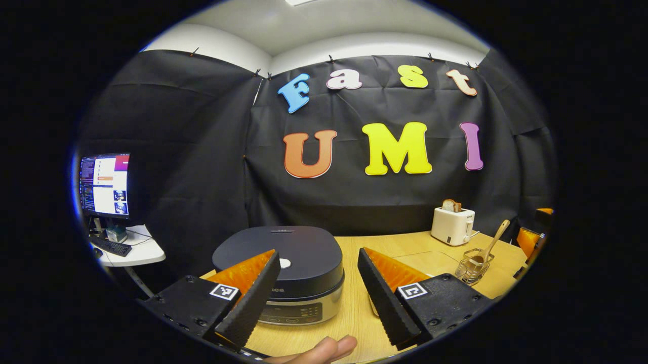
The real-world distance between the spot at pixel column 332, row 70 and the spot at pixel column 289, row 277 is approximately 1146 millimetres.
The spot at pixel column 392, row 161 and the spot at pixel column 442, row 107 sit about 486 millimetres from each other.
The distance between the camera and the spot at pixel column 379, row 81 comes out to 688 millimetres.
